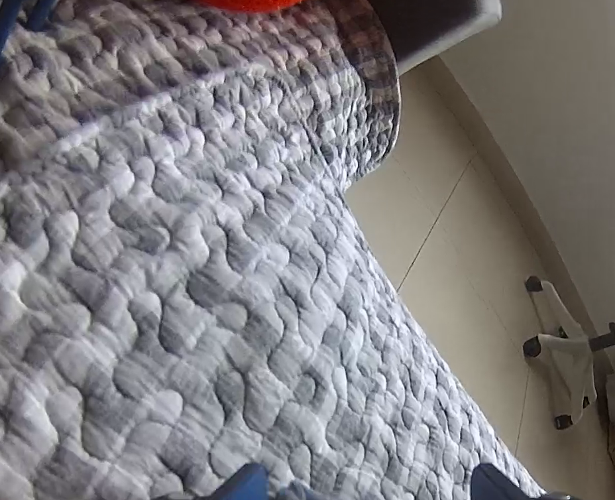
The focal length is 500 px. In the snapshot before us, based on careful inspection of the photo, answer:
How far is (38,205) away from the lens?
0.169 metres

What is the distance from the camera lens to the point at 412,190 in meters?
1.395

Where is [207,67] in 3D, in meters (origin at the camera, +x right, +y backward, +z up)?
(-0.063, -0.292, 0.116)

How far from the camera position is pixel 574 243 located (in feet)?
6.464

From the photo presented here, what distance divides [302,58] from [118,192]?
0.756 ft

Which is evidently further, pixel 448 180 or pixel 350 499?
pixel 448 180

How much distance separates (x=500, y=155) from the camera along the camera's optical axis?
1.954 m

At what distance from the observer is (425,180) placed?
4.889 feet

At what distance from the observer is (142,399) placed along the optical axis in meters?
0.166

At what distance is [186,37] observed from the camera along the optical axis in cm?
29.4

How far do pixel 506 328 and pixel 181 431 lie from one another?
4.907 ft

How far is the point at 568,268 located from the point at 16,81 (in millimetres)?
2251

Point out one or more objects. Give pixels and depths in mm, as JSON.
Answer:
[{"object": "grey-and-white quilted cover", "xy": [144, 262], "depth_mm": 189}]

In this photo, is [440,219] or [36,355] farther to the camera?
[440,219]

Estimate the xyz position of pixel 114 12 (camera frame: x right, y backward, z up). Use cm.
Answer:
(-11.5, -25.5, 14.5)

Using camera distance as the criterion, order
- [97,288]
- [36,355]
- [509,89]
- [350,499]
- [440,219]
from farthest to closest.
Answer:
[509,89], [440,219], [350,499], [97,288], [36,355]

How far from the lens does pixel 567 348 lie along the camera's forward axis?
62.27 inches

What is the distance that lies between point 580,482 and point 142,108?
192.3 cm
